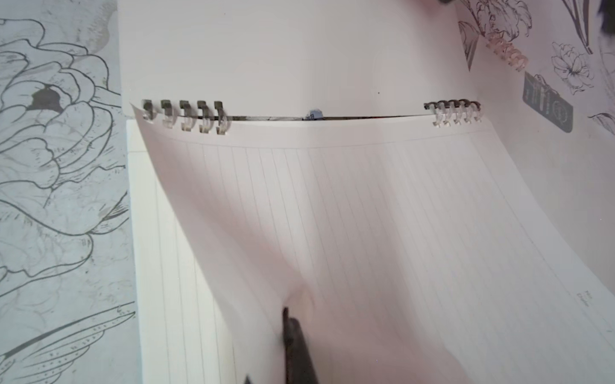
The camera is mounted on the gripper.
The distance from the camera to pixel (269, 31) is 7.0 in.
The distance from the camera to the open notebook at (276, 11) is 7.1 in.
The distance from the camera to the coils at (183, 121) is 6.4 in.
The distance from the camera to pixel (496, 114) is 10.2 in.
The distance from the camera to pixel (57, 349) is 5.2 in.
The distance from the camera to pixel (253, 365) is 6.0 in.
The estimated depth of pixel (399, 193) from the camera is 7.8 in.
